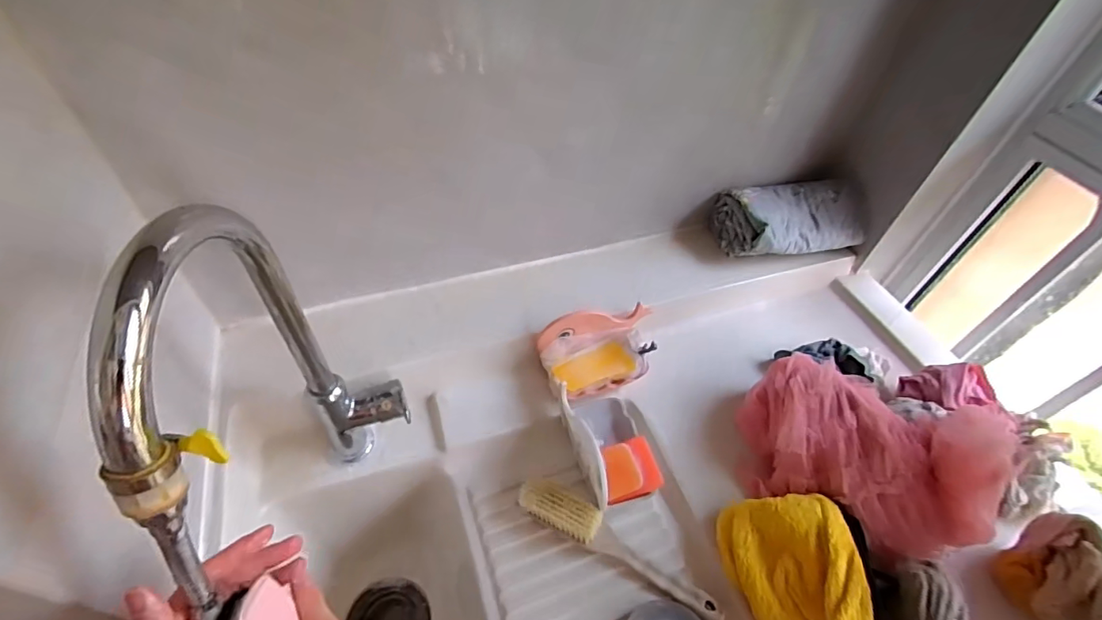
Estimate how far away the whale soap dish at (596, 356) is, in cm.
64.2
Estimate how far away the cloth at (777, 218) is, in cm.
77.8
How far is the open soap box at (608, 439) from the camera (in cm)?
57.9
